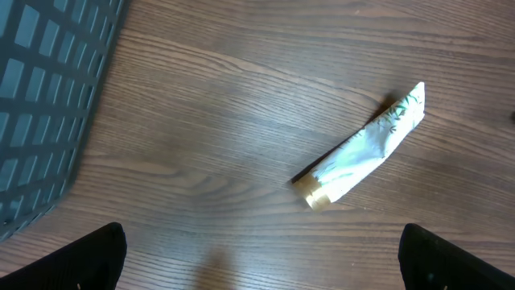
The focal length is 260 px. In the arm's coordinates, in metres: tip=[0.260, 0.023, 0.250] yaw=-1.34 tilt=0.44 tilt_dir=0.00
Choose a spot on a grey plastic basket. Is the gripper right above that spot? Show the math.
Grey plastic basket: pixel (59, 33)
Going straight down, the gripper lands at: (237, 166)
Offset right in the picture ≈ -0.142 m
Offset up in the picture ≈ 0.118 m
Picture right, in the arm's axes = (cos(yaw), sin(yaw)) = (cos(-1.34), sin(-1.34)) = (0.229, -0.973)
Picture up, in the arm's axes = (-sin(yaw), cos(yaw)) = (0.973, 0.229)
Move = offset right · picture right + offset up · picture up = -0.142 · (0.229, -0.973) + 0.118 · (0.973, 0.229) = (0.082, 0.165) m
New position = tip + move = (0.260, 0.023) + (0.082, 0.165) = (0.342, 0.188) m
Length of the move = √(0.082² + 0.165²) = 0.184 m
Lined up (within 0.02 m)? 0.184 ≥ 0.02, so no
